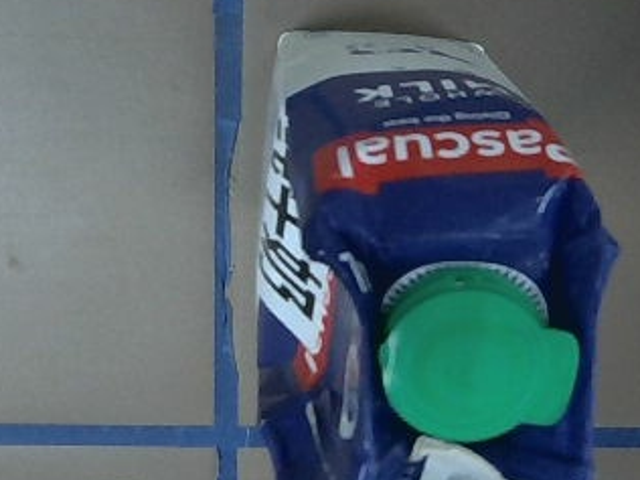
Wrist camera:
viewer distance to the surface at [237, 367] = 39 cm.
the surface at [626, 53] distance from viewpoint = 34 cm.
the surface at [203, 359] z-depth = 39 cm.
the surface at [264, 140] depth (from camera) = 35 cm.
